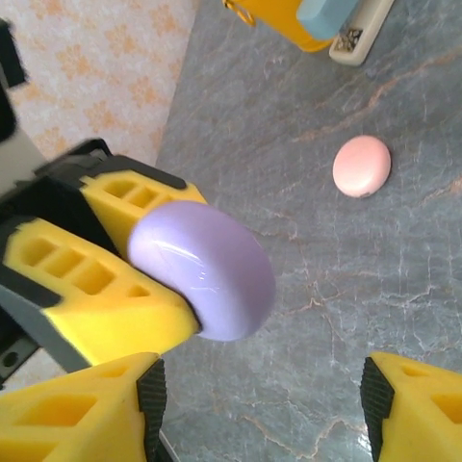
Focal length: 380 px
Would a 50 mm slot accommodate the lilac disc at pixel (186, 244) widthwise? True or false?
true
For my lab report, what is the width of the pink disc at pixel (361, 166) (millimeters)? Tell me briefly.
Approximately 46 mm.
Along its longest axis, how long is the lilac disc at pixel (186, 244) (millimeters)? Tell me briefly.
Probably 47 mm.
